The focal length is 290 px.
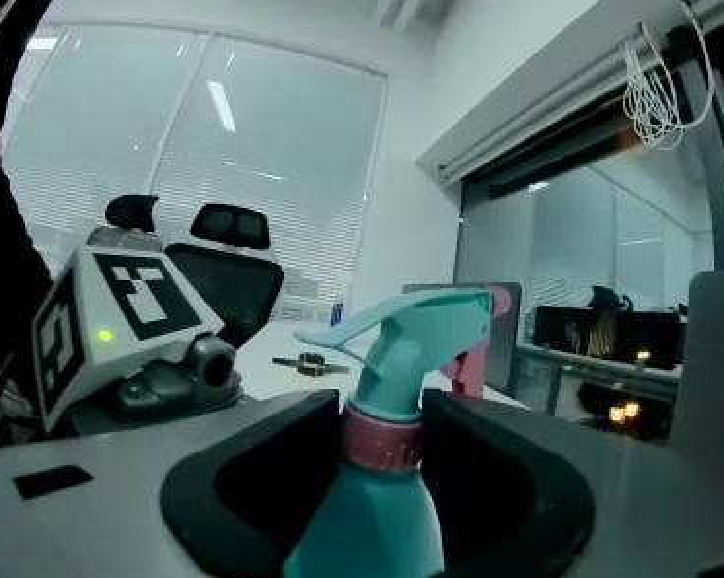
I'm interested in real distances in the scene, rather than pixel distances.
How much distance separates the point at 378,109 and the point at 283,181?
749mm

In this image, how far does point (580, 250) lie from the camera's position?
1.09 metres

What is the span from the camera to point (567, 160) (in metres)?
1.14

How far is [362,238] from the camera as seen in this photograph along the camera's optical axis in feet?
5.28

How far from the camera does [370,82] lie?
1.58m

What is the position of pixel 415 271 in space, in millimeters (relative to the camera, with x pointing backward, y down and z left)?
(-1682, -98, -309)

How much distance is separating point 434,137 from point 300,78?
898mm

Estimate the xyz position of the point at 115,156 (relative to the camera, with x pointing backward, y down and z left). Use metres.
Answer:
(-1.276, -0.685, 1.386)

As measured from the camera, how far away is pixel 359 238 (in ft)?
5.27

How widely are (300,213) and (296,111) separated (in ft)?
2.00

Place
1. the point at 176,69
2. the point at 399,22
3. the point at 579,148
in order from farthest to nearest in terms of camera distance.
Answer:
the point at 399,22, the point at 176,69, the point at 579,148

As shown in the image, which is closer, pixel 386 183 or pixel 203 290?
pixel 203 290

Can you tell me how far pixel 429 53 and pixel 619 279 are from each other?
1.85 meters

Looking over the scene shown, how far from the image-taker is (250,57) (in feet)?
4.62

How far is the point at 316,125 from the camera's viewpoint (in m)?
1.53

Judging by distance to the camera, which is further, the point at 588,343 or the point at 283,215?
the point at 283,215

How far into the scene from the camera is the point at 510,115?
99.7cm

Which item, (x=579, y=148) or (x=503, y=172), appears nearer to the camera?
(x=579, y=148)

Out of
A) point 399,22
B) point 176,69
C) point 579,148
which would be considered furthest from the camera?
point 399,22

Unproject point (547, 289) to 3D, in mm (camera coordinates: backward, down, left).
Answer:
(-1252, 19, -877)

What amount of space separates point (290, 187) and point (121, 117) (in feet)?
3.66

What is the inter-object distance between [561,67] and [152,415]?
1.20 m

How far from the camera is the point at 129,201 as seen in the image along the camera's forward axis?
116.0 centimetres
